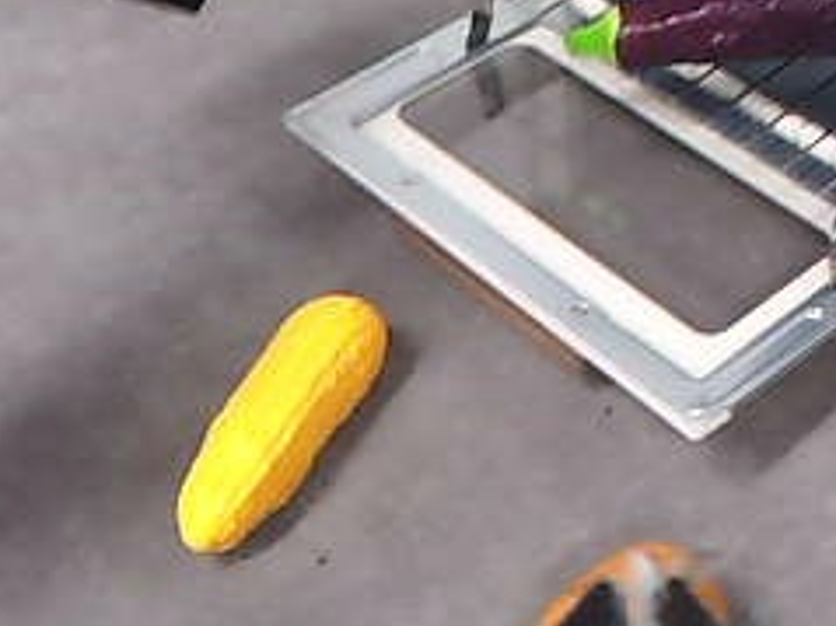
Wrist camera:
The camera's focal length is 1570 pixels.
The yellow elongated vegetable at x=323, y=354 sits 68 centimeters from the camera.
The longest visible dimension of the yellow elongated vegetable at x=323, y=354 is 13 centimeters.
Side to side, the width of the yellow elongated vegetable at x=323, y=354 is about 4 centimeters.
